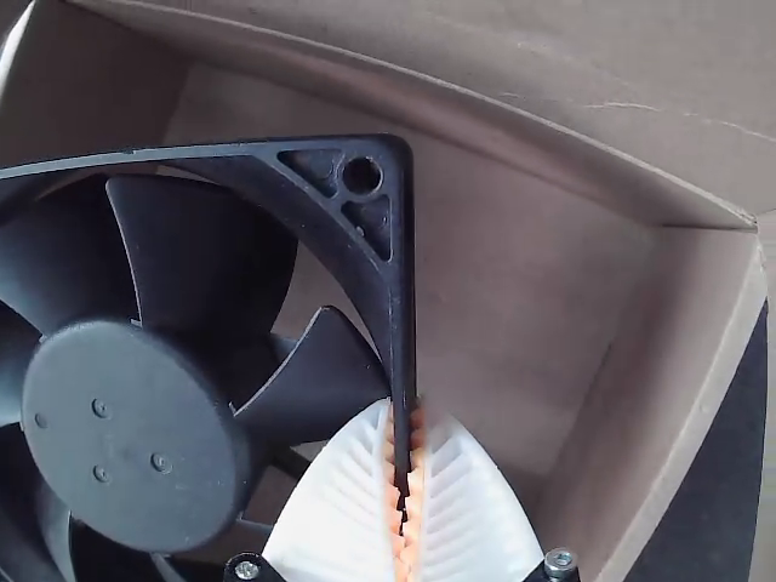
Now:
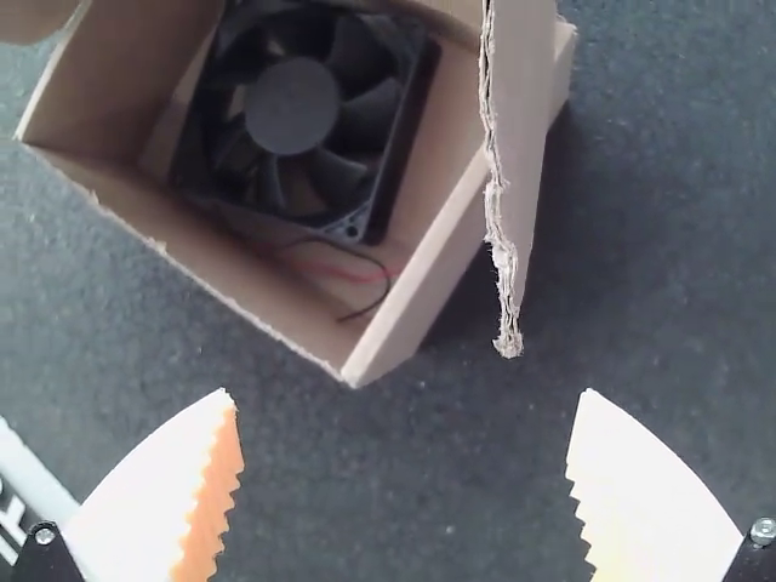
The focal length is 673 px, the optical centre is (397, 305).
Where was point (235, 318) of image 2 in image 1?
hidden
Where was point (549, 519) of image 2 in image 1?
out of view
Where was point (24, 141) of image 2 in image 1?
out of view
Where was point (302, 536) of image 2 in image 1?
out of view
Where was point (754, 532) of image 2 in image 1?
on the gripper
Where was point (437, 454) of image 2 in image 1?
out of view
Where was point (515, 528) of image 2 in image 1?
out of view
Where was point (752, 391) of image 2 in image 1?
out of view
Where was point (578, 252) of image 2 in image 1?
hidden
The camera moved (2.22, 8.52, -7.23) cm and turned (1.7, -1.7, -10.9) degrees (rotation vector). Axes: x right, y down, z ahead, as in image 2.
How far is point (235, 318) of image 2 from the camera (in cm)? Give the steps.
Match in image 1: hidden, so can't triangulate
Depth ≈ 29.8 cm
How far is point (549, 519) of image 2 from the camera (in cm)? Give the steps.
Match in image 1: out of view, so can't triangulate
Depth ≈ 26.8 cm
